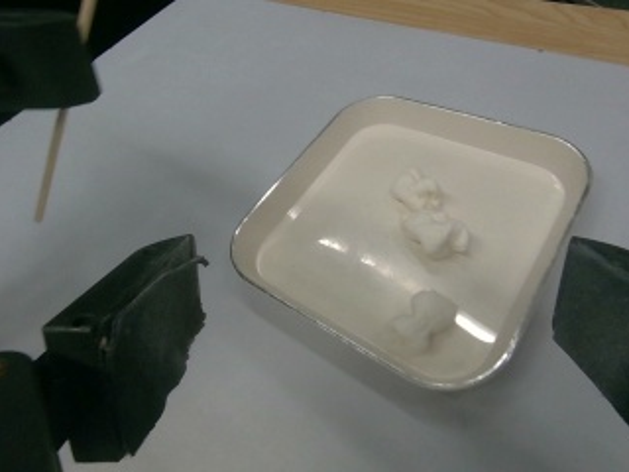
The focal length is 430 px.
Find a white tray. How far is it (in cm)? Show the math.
Position in the image: (323, 250)
Endpoints: (288, 169), (538, 284)
Span in pixels = √((538 − 288)² + (284 − 169)²) = 275 px
Actual span ≈ 14.9 cm
Depth = focal length × actual span / span in pixels = 430 × 14.9 / 275 = 23.3 cm
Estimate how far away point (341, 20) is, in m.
0.381
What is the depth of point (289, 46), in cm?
37.5
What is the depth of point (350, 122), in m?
0.279
